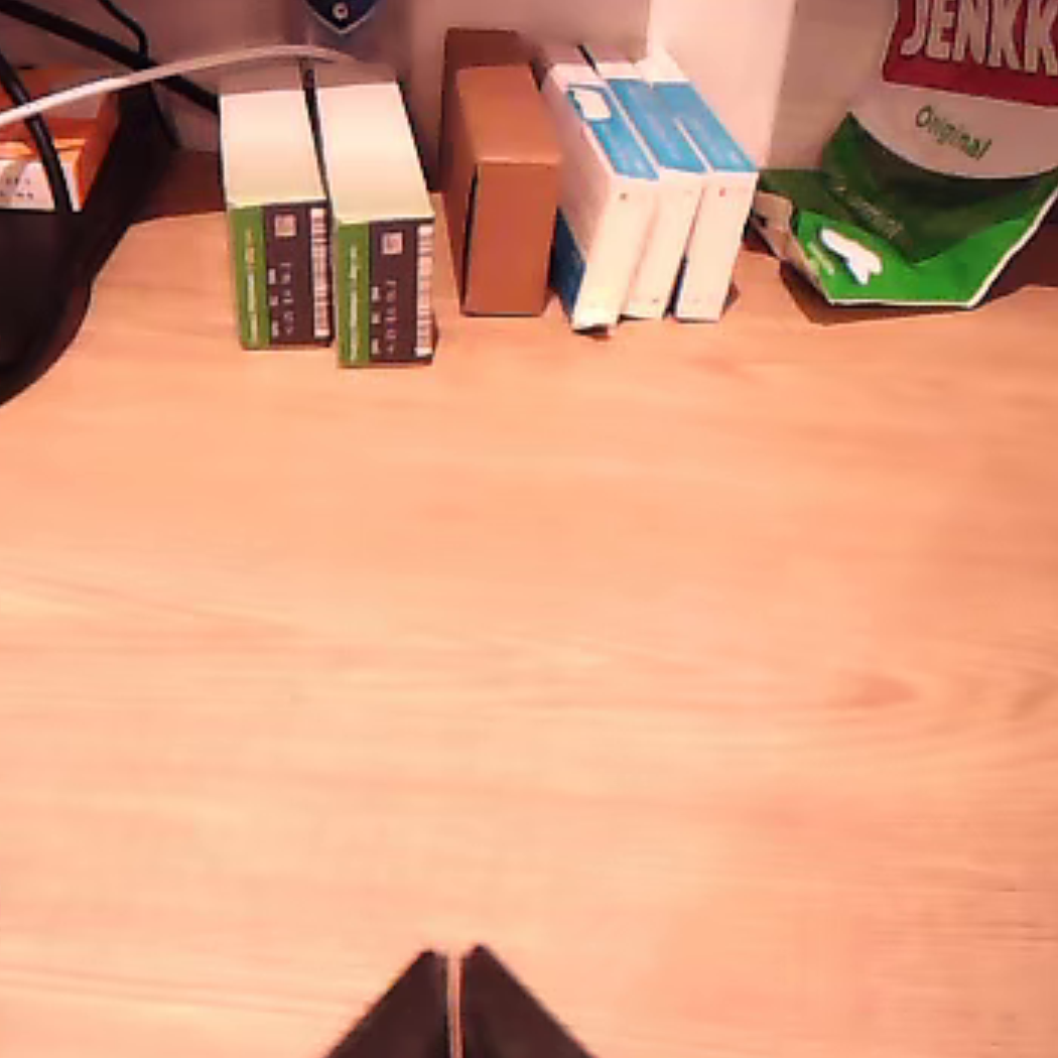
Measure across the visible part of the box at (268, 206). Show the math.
Actual span ≈ 3.0 cm
Endpoints: (228, 210), (324, 201)
Span in pixels = √((324 − 228)² + (210 − 201)²) = 96 px
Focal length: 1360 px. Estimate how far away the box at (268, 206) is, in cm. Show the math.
Depth = focal length × actual span / span in pixels = 1360 × 3.0 / 96 = 42.5 cm
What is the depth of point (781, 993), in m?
0.26
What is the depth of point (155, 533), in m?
0.37
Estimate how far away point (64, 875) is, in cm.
28.1
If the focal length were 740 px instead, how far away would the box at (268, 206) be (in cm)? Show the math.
Depth = focal length × actual span / span in pixels = 740 × 3.0 / 96 = 23.1 cm
